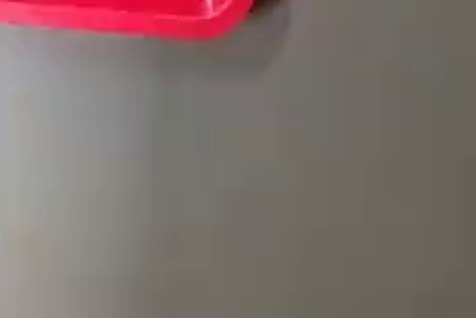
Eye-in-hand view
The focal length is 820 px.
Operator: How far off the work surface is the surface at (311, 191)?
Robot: About 0.0 centimeters
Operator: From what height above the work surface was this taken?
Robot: About 50.2 centimeters
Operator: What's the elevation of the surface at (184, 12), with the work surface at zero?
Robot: About 2.4 centimeters
